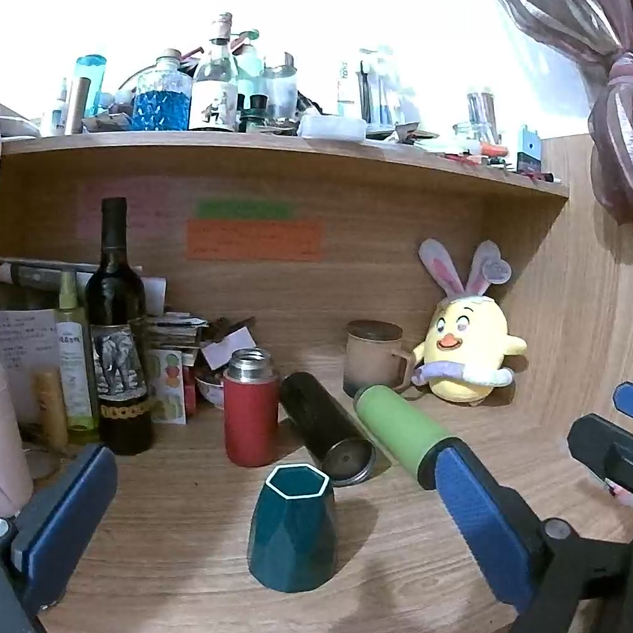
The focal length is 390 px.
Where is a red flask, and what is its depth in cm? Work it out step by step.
Location: (251, 412)
Edges: (223, 407), (278, 407)
Size in pixels = 278 - 223 = 55 px
Physical size ≈ 6.0 cm
Depth = focal length * physical size / size in pixels = 390 * 6.0 / 55 = 42.5 cm
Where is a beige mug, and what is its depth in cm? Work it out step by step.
Location: (372, 358)
Edges: (345, 357), (408, 357)
Size in pixels = 408 - 345 = 63 px
Physical size ≈ 10.1 cm
Depth = focal length * physical size / size in pixels = 390 * 10.1 / 63 = 62.5 cm
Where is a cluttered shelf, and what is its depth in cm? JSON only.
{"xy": [278, 147], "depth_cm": 34.8}
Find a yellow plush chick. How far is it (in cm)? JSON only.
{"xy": [467, 345], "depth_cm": 54.6}
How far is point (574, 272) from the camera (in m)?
0.431
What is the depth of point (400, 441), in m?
0.412
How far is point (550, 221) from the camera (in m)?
0.464
